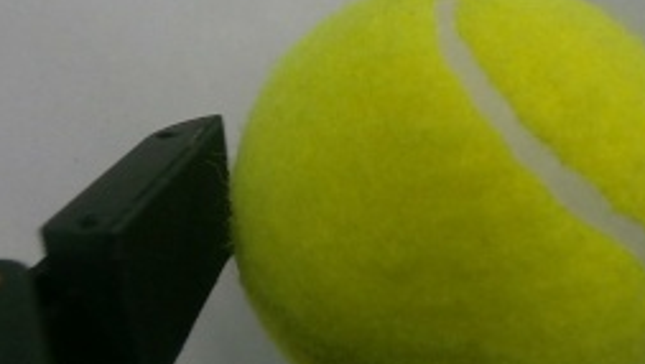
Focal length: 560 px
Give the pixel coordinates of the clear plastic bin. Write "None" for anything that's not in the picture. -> None
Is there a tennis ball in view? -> Yep.
